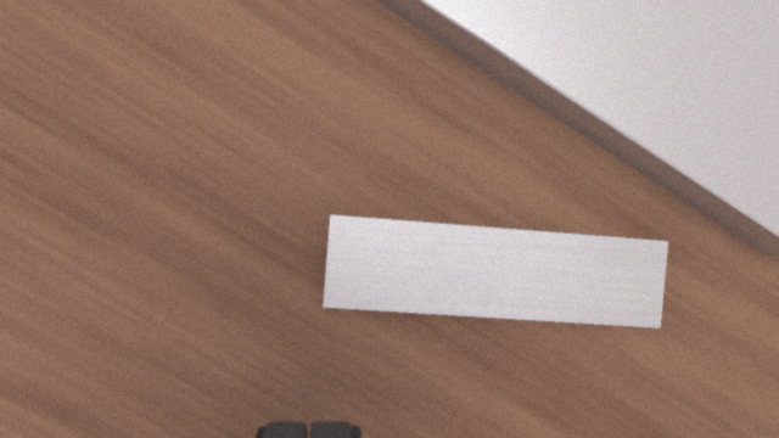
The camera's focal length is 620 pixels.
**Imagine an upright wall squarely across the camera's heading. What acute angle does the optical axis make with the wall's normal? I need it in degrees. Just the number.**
84

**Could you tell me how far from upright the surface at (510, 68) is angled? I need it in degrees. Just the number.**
0

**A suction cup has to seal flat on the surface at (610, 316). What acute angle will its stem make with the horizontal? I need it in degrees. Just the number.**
90

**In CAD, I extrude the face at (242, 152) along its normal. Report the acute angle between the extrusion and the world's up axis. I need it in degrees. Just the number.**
0

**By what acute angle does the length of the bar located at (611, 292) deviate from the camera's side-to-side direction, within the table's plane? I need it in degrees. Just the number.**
5

